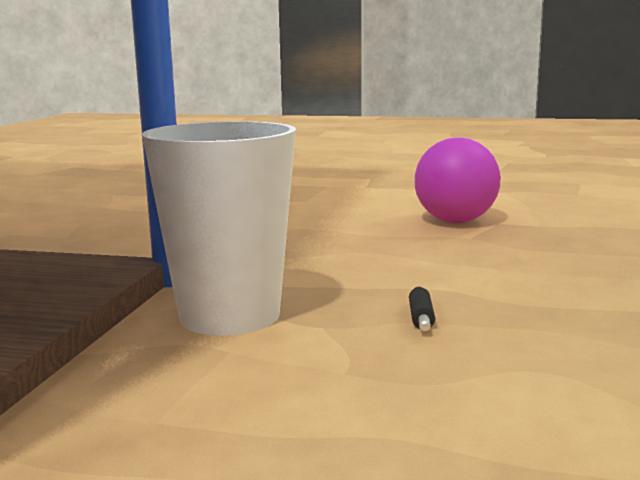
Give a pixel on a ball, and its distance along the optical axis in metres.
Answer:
[457,180], 0.552 metres

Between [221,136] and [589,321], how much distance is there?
0.727ft

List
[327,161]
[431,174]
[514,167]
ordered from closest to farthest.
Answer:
[431,174], [514,167], [327,161]

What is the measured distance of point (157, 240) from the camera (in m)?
0.447

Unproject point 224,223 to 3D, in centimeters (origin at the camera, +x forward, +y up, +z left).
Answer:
(35.8, 0.8, 4.6)

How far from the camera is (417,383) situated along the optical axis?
1.071 feet

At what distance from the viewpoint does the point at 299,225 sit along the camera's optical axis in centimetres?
59.1

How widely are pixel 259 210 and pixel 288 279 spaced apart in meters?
0.109

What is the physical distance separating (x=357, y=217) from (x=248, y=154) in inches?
10.69

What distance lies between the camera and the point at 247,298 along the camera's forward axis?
377mm

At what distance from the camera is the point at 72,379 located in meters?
0.336

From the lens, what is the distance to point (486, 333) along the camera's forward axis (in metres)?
0.378

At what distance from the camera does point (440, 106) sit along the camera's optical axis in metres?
3.340

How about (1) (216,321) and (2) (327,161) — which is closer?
(1) (216,321)

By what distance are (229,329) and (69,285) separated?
101 millimetres

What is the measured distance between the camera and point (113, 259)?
18.12 inches

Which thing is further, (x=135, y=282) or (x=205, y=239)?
(x=135, y=282)

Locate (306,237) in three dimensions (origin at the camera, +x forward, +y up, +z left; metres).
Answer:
(0.557, 0.002, 0.010)

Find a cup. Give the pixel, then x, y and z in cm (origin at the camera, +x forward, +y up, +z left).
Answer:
(223, 219), at (35.8, 1.0, 4.6)
